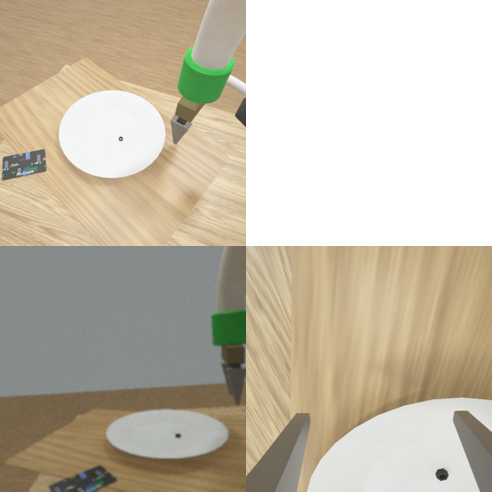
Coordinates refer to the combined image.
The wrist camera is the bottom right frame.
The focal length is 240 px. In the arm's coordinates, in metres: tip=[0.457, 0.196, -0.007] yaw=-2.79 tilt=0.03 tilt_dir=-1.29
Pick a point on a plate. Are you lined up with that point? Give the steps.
Plate: at (421, 447)
Where the gripper would land: (374, 361)
Error right in the picture: about 0.040 m
Error up in the picture: about -0.080 m
Picture right, in the arm's axes = (cos(yaw), sin(yaw)) = (cos(-2.79), sin(-2.79)) = (-0.939, -0.344)
Picture up, in the arm's axes = (-sin(yaw), cos(yaw)) = (0.344, -0.939)
Move = error right * picture right + error up * picture up = 0.040 * (-0.939, -0.344) + (-0.080) * (0.344, -0.939) = (-0.065, 0.061) m
Target = tip + move = (0.457, 0.196) + (-0.065, 0.061) = (0.392, 0.257) m
Length of the move = sqrt((-0.065)^2 + 0.061^2) = 0.089 m
Lined up (within 0.02 m)? 0.089 >= 0.02, so no
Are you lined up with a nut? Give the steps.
Nut: at (442, 474)
Where the gripper would land: (374, 361)
Error right in the picture: about 0.063 m
Error up in the picture: about -0.114 m
Picture right, in the arm's axes = (cos(yaw), sin(yaw)) = (cos(-2.79), sin(-2.79)) = (-0.939, -0.344)
Picture up, in the arm's axes = (-sin(yaw), cos(yaw)) = (0.344, -0.939)
Move = error right * picture right + error up * picture up = 0.063 * (-0.939, -0.344) + (-0.114) * (0.344, -0.939) = (-0.098, 0.085) m
Target = tip + move = (0.457, 0.196) + (-0.098, 0.085) = (0.359, 0.281) m
Length of the move = sqrt((-0.098)^2 + 0.085^2) = 0.130 m
Lined up (within 0.02 m)? 0.130 >= 0.02, so no
